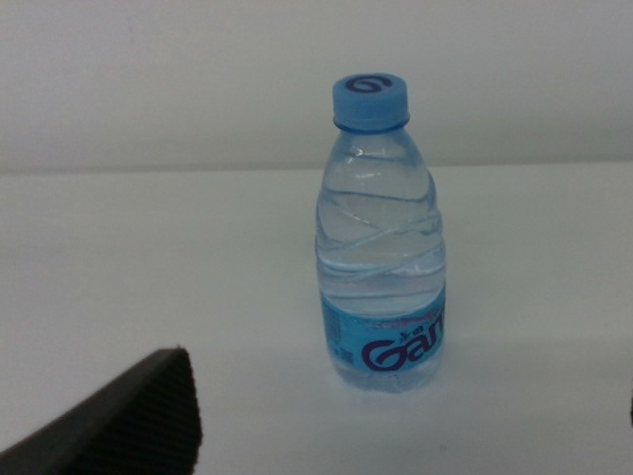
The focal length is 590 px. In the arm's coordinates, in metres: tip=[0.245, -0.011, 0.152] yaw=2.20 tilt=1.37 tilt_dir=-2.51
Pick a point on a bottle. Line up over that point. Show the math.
Bottle: at (381, 255)
Where the gripper would land: below the picture
Error right in the picture ≈ -0.012 m
Error up in the picture ≈ 0.135 m
Picture right, in the arm's axes = (cos(yaw), sin(yaw)) = (cos(2.20), sin(2.20)) = (-0.589, 0.808)
Picture up, in the arm's axes = (-sin(yaw), cos(yaw)) = (-0.808, -0.589)
Move = error right × picture right + error up × picture up = -0.012 × (-0.589, 0.808) + 0.135 × (-0.808, -0.589) = (-0.102, -0.089) m
Goal = tip + move = (0.245, -0.011) + (-0.102, -0.089) = (0.143, -0.100) m
Length of the move = √((-0.102)² + (-0.089)²) = 0.135 m
Already lined up (within 0.02 m)? 0.135 ≥ 0.02, so no
